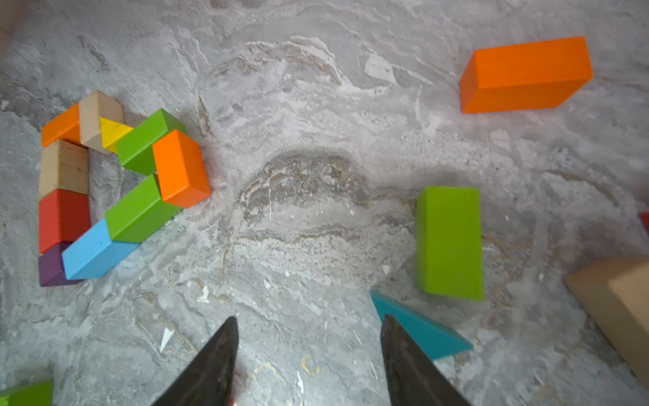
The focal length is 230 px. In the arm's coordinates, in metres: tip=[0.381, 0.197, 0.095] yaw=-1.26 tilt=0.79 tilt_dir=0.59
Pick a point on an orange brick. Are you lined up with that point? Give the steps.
Orange brick: pixel (526, 76)
Where the gripper would land if it went straight down: (341, 305)
Error right in the picture ≈ 0.127 m
Error up in the picture ≈ 0.133 m
Picture right, in the arm's axes = (cos(yaw), sin(yaw)) = (cos(-1.26), sin(-1.26)) = (0.306, -0.952)
Picture up, in the arm's axes = (-sin(yaw), cos(yaw)) = (0.952, 0.306)
Move = error right × picture right + error up × picture up = 0.127 × (0.306, -0.952) + 0.133 × (0.952, 0.306) = (0.165, -0.080) m
Target = tip + move = (0.381, 0.197) + (0.165, -0.080) = (0.546, 0.117) m
Distance to move = √(0.165² + (-0.080)²) = 0.183 m
Lined up (within 0.02 m)? 0.183 ≥ 0.02, so no
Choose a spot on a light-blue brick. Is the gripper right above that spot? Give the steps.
Light-blue brick: pixel (93, 254)
Where the gripper would land if it went straight down: (341, 305)
Error right in the picture ≈ -0.222 m
Error up in the picture ≈ 0.035 m
Picture right, in the arm's axes = (cos(yaw), sin(yaw)) = (cos(-1.26), sin(-1.26)) = (0.306, -0.952)
Picture up, in the arm's axes = (-sin(yaw), cos(yaw)) = (0.952, 0.306)
Move = error right × picture right + error up × picture up = -0.222 × (0.306, -0.952) + 0.035 × (0.952, 0.306) = (-0.035, 0.222) m
Target = tip + move = (0.381, 0.197) + (-0.035, 0.222) = (0.346, 0.419) m
Distance to move = √((-0.035)² + 0.222²) = 0.225 m
Lined up (within 0.02 m)? 0.225 ≥ 0.02, so no
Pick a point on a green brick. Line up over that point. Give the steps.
Green brick: pixel (449, 241)
Where the gripper would land if it went straight down: (341, 305)
Error right in the picture ≈ 0.070 m
Error up in the picture ≈ 0.037 m
Picture right, in the arm's axes = (cos(yaw), sin(yaw)) = (cos(-1.26), sin(-1.26)) = (0.306, -0.952)
Picture up, in the arm's axes = (-sin(yaw), cos(yaw)) = (0.952, 0.306)
Move = error right × picture right + error up × picture up = 0.070 × (0.306, -0.952) + 0.037 × (0.952, 0.306) = (0.057, -0.055) m
Target = tip + move = (0.381, 0.197) + (0.057, -0.055) = (0.438, 0.142) m
Distance to move = √(0.057² + (-0.055)²) = 0.079 m
Lined up already (within 0.02 m)? 0.079 ≥ 0.02, so no
